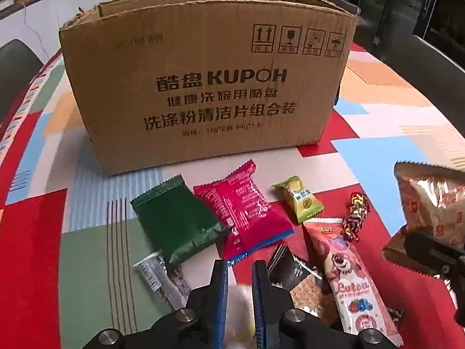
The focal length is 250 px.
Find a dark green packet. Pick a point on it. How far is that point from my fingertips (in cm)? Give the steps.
Where the fingertips would meet: pixel (239, 269), depth ≈ 13.1 cm
Dark green packet: pixel (179, 225), depth ≈ 18.3 cm
Ahead = object depth - fingertip depth = 18.3 - 13.1 = 5.2 cm
Right of the fingertips ≈ -4.4 cm
Down from the fingertips ≈ -1.9 cm
Straight-line distance = √(ahead² + right² + down²) = √(5.2² + (-4.4)² + (-1.9)²) = 7.1 cm
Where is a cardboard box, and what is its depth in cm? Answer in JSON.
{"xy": [177, 76], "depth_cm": 16.4}
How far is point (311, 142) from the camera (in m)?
0.26
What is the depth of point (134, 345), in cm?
6.1
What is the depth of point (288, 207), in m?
0.22
